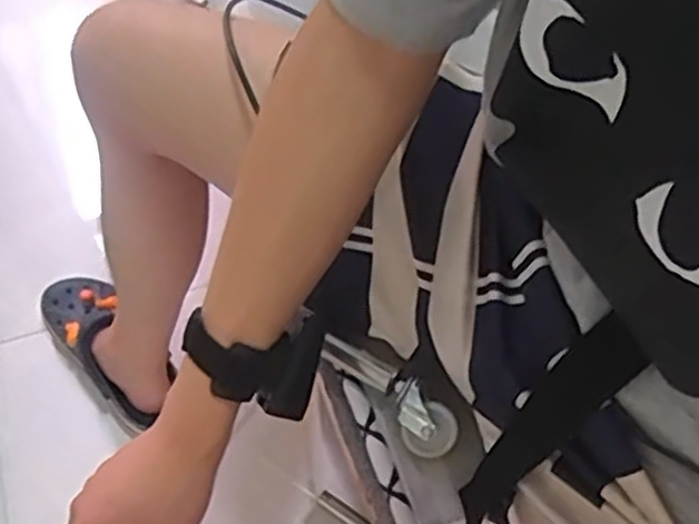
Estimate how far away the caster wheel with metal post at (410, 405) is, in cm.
54.2
